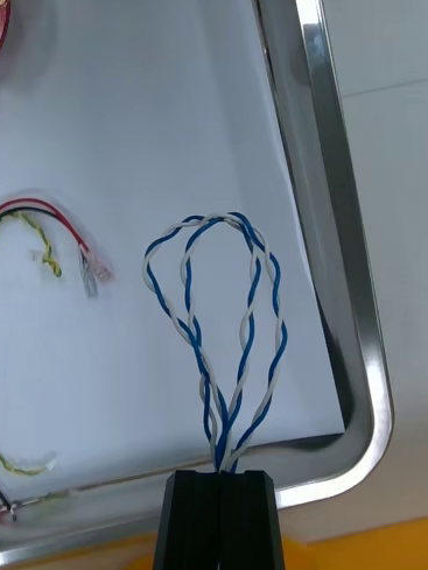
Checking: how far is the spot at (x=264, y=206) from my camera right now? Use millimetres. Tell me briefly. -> The spot at (x=264, y=206) has a depth from the camera of 223 mm.
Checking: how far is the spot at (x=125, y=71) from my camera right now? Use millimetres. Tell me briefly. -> The spot at (x=125, y=71) has a depth from the camera of 210 mm.
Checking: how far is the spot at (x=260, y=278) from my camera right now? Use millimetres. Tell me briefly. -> The spot at (x=260, y=278) has a depth from the camera of 229 mm.
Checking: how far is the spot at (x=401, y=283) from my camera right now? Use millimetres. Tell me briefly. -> The spot at (x=401, y=283) has a depth from the camera of 237 mm.
